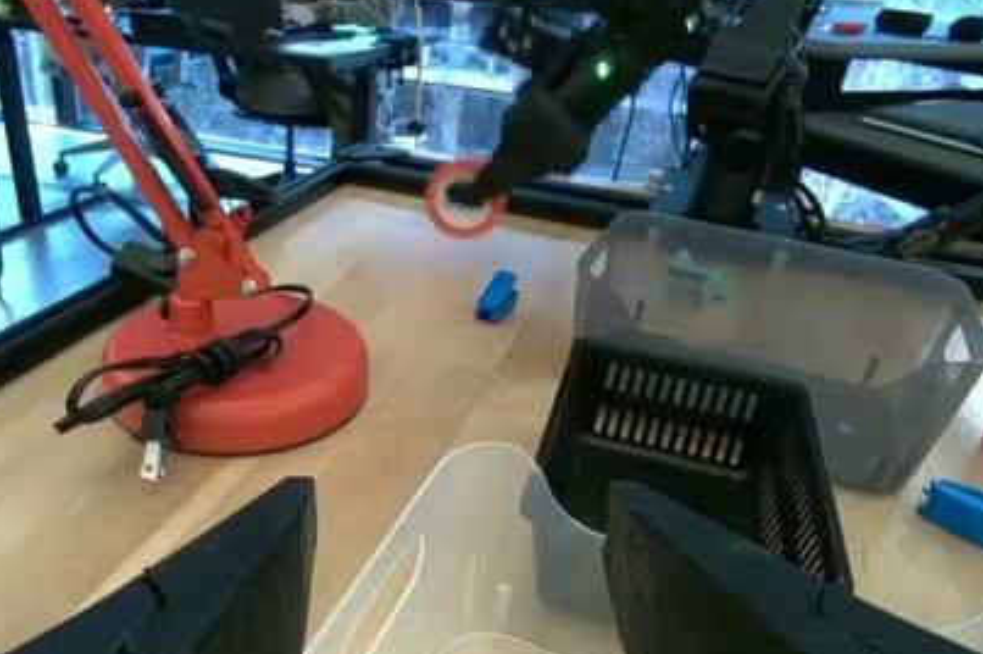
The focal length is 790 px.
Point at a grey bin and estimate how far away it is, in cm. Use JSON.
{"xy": [845, 320], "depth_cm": 48.9}
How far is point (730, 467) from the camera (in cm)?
40.0
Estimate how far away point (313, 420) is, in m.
0.406
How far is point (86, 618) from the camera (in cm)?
6.6
